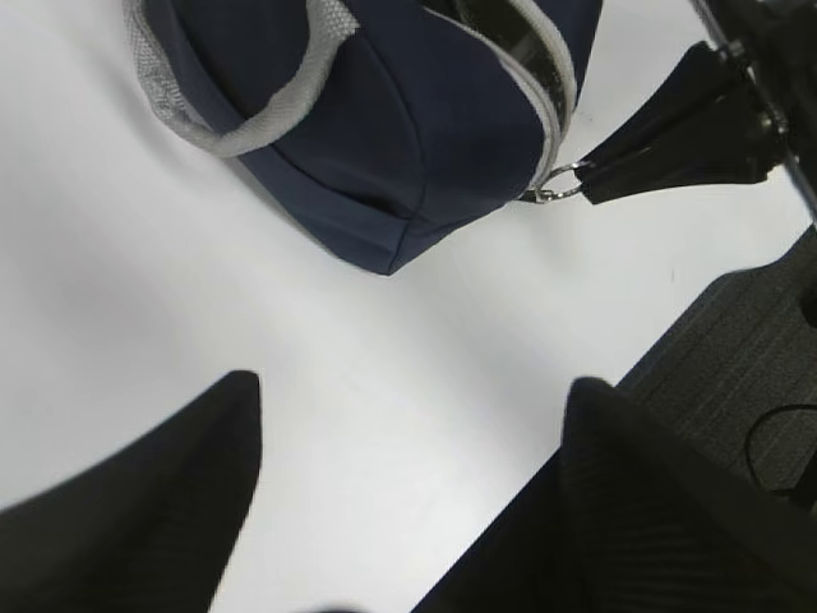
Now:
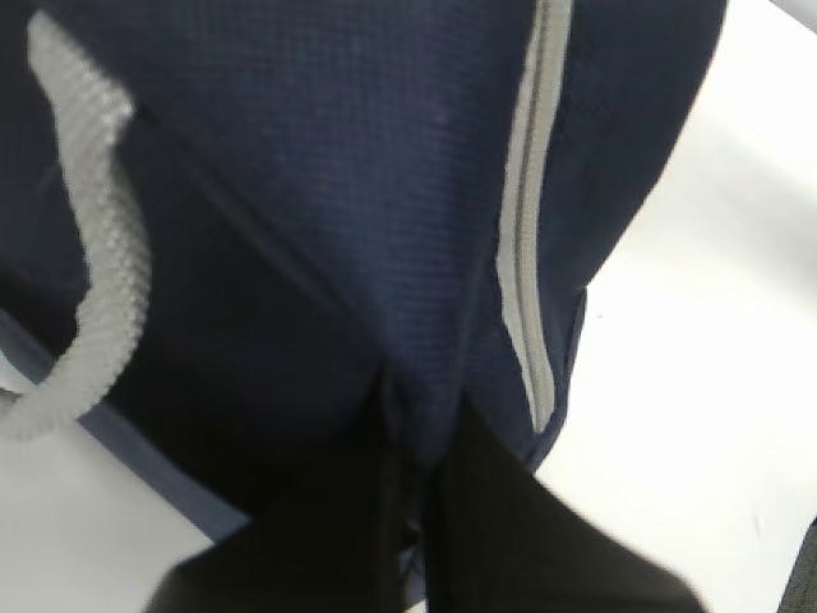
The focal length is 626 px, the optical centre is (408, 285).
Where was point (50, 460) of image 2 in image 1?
[235, 180]
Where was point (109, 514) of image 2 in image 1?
[269, 213]
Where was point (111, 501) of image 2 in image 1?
[270, 207]
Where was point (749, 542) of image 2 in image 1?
[664, 284]
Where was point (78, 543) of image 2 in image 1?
[253, 227]
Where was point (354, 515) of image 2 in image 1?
on the gripper
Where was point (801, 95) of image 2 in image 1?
out of view
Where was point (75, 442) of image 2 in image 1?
[248, 171]
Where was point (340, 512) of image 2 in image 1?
on the gripper
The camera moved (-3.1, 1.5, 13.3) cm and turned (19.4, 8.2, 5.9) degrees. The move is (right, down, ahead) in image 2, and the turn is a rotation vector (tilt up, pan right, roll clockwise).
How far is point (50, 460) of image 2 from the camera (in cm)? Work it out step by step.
In image 1: (235, 180)
Lens distortion: small
Corrected for the turn = (235, 180) rotated by (-19.4, -8.2, -5.9) degrees = (133, 419)
Shift in x = 133 - 50 = 83 px
Pixels from centre = 133 - 408 = -275 px
Depth = (focal length * move right - pixels from centre * move ahead) / shift = (626 * (-3.1) - (-275) * 13.3) / 83 = (-1940.6 - (-3657.5)) / 83 = 1716.9 / 83 = 20.7 cm
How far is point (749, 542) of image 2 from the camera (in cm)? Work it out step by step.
In image 1: (664, 284)
Lens distortion: small
Corrected for the turn = (664, 284) rotated by (-19.4, -8.2, -5.9) degrees = (584, 476)
Shift in x = 584 - 749 = -165 px
Pixels from centre = 584 - 408 = 176 px
Depth = (focal length * move right - pixels from centre * move ahead) / shift = (626 * (-3.1) - 176 * 13.3) / (-165) = (-1940.6 - 2340.8) / (-165) = -4281.4 / (-165) = 25.9 cm
